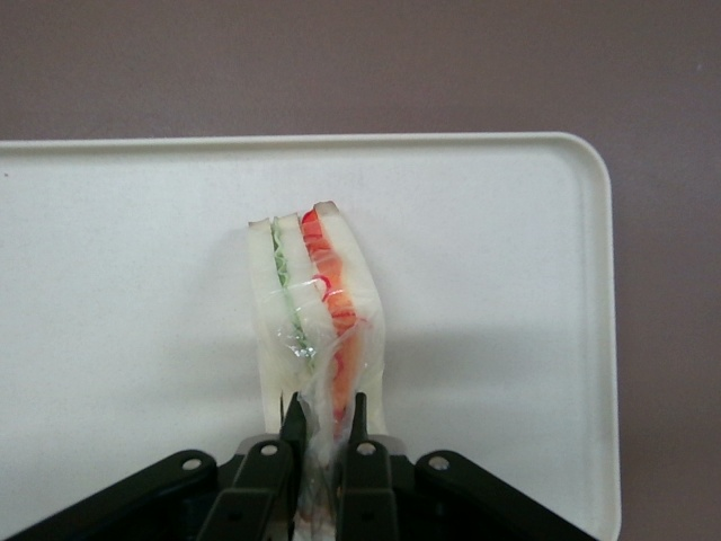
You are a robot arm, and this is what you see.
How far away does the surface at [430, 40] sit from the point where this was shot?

Around 0.246 meters

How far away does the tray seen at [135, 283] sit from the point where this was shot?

Around 0.224 meters

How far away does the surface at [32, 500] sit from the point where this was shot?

Around 0.219 meters

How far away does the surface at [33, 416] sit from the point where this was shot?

Around 0.218 meters

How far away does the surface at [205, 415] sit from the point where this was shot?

Around 0.231 meters

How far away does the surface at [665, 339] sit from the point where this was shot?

Around 0.271 meters

